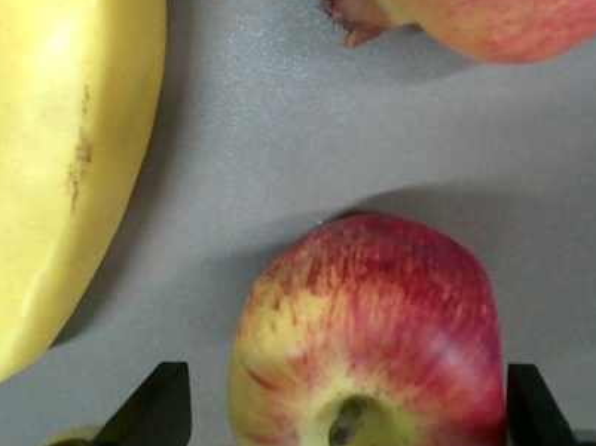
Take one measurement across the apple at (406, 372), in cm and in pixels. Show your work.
Actual span ~ 6.2 cm
Opposite edges: (229, 372), (503, 372)
Span in pixels = 503 - 229 = 274 px
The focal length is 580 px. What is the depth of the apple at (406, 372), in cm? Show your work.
Distance = focal length * actual span / span in pixels = 580 * 6.2 / 274 = 13.1 cm
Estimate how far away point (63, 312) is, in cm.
16.7
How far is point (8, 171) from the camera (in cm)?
14.0
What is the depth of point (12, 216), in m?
0.144
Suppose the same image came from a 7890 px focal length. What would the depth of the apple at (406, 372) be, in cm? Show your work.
Distance = focal length * actual span / span in pixels = 7890 * 6.2 / 274 = 178.5 cm
